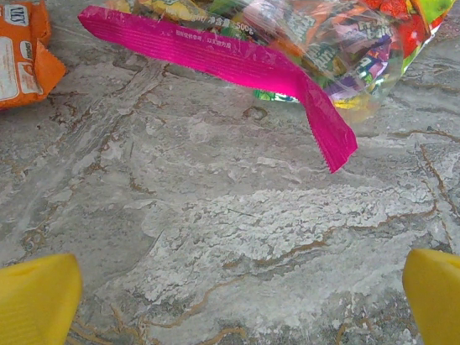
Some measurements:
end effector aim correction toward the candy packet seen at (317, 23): 46 millimetres right, 54 millimetres up
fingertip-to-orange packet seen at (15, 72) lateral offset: 139 millimetres left
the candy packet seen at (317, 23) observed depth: 193 millimetres
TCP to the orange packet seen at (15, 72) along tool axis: 131 millimetres
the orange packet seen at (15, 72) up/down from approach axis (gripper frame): 26 millimetres up
